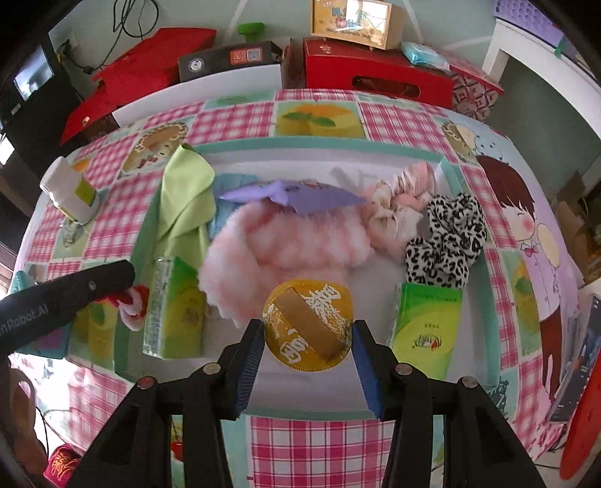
So how far away from us is the teal-rimmed tray at <323, 145> in this picture (inches)?
=> 8.1
Find the distance between the round gold padded disc at <307, 325> and the teal-rimmed tray at <323, 145>. Measure in inches.
=> 7.0
the point at <220, 192> or the round gold padded disc at <307, 325> nearer to camera
=> round gold padded disc at <307, 325>
Can you see whether the point at <147, 344> or the point at <389, 288> is farther from the camera?
=> point at <389, 288>
How far is the point at <481, 275> from where the picture was taken (inches)?
=> 5.9
Could you estimate how far the point at <156, 110> is from the camera (inches)?
=> 12.9
What distance separates the point at <196, 182> from the camera (inches)?
=> 6.7
